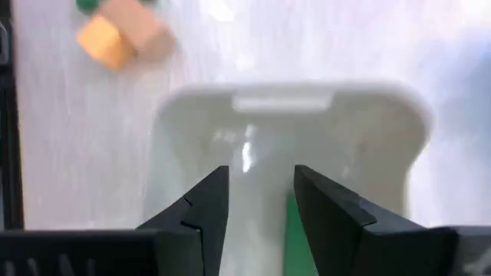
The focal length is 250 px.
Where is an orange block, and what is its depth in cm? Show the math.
Position in the image: (101, 39)
Edges: (93, 57), (119, 31)
Size in the image = sqrt((119 - 93)^2 + (57 - 31)^2) = 37 px
Physical size: about 3.1 cm
Depth = focal length * physical size / size in the image = 250 * 3.1 / 37 = 20.9 cm
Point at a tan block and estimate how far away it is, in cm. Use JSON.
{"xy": [147, 33], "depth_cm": 20.1}
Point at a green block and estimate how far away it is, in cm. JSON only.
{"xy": [299, 259], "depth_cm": 17.5}
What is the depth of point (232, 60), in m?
0.218
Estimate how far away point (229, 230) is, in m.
0.194
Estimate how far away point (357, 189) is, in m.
0.186
